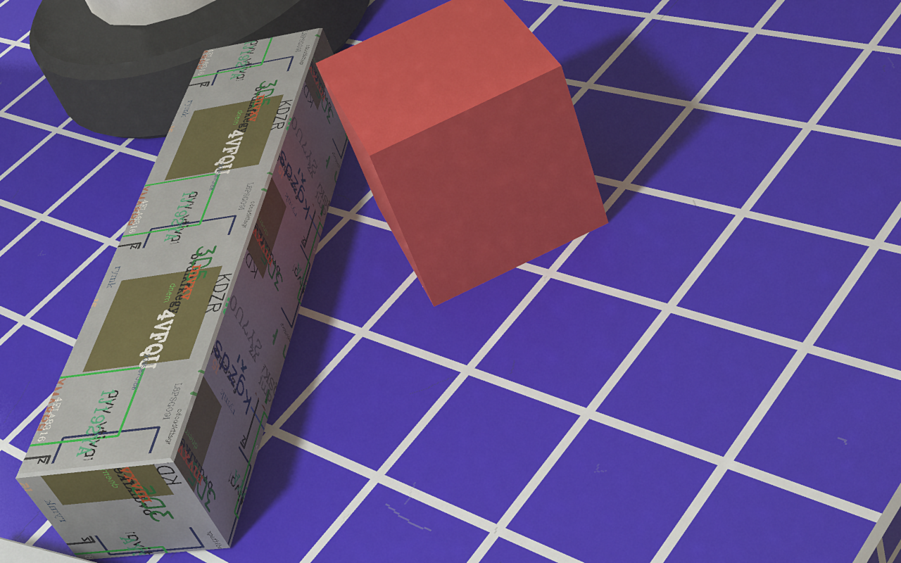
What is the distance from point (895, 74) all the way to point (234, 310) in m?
0.214

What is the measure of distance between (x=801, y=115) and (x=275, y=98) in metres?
0.168

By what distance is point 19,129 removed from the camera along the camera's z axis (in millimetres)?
579

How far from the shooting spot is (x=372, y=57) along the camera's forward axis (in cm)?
42.1

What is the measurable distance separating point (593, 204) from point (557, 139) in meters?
0.027

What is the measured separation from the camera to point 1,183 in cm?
55.1

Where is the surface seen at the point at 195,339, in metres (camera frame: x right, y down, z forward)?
(-0.069, 0.016, 0.382)

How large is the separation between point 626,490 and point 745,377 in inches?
1.76

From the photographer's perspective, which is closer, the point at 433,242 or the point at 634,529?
the point at 634,529

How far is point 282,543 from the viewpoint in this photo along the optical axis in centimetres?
37.0

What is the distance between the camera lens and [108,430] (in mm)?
366

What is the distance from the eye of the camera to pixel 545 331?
1.308 ft

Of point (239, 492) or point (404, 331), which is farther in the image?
point (404, 331)

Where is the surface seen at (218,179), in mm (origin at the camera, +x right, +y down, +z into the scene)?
(-72, -32, 437)

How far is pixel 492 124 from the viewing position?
1.284 ft

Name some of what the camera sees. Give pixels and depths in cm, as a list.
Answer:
- box [194, 312]: 39.1 cm

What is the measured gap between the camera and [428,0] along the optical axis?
0.556 meters

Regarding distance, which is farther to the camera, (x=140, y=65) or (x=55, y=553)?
(x=140, y=65)
